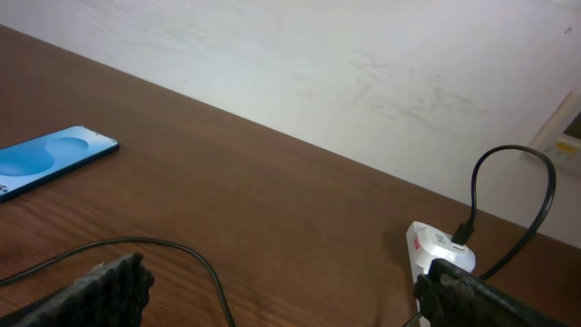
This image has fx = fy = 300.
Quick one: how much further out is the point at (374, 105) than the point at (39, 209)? about 28.5 cm
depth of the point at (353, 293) about 32.2 cm
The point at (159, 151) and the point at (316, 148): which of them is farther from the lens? the point at (316, 148)
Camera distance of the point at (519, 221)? about 60.7 cm
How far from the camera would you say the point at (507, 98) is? about 51.9 cm
